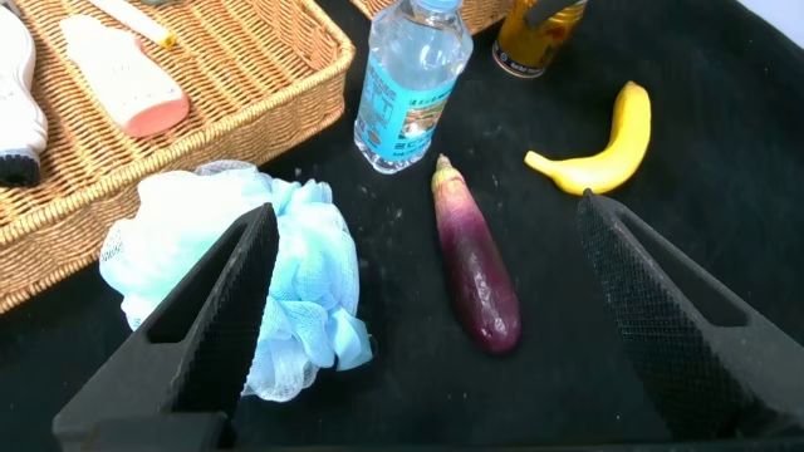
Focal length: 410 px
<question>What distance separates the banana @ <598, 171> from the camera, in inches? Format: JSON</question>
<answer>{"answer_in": 14.6}</answer>
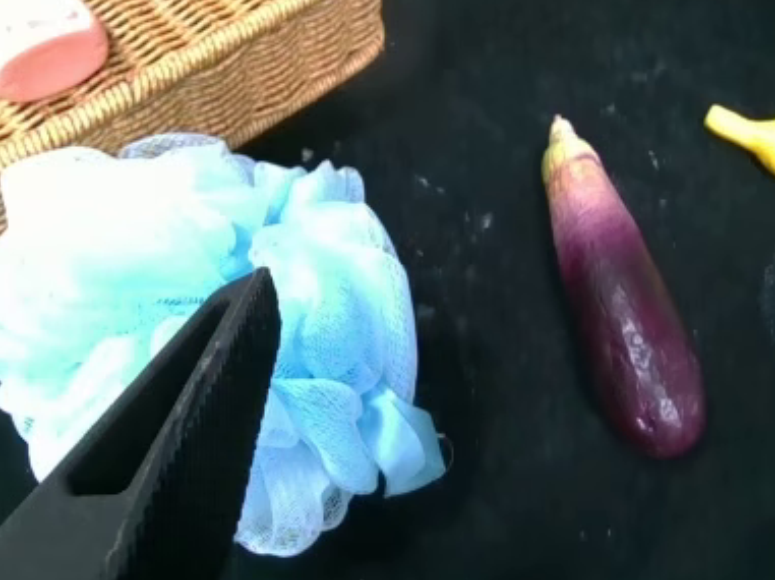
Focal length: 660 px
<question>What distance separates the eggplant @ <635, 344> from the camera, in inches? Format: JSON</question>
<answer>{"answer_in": 10.4}</answer>
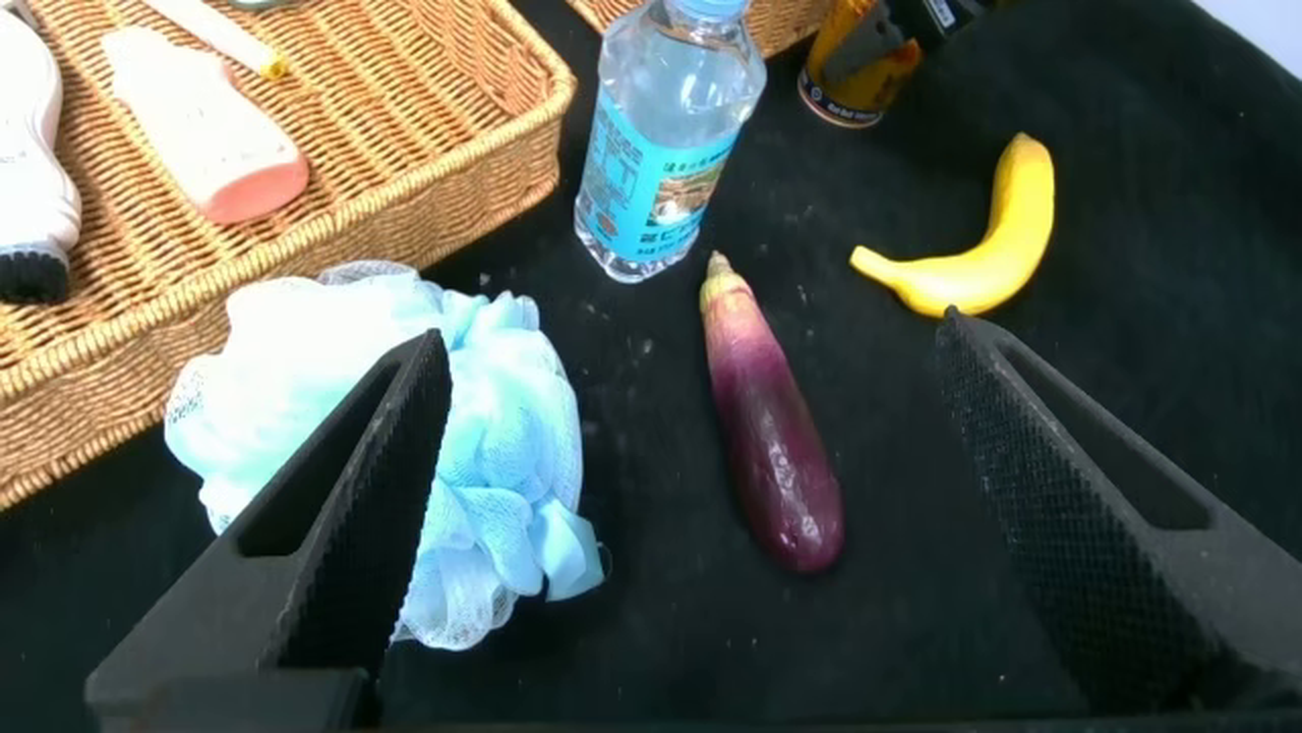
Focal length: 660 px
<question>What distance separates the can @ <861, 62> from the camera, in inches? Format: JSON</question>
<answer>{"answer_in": 14.9}</answer>
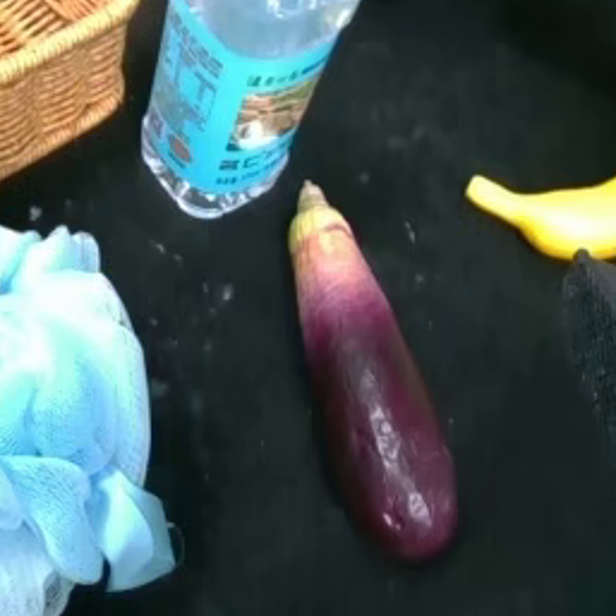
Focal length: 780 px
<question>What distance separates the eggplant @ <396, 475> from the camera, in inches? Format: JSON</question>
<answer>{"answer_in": 11.1}</answer>
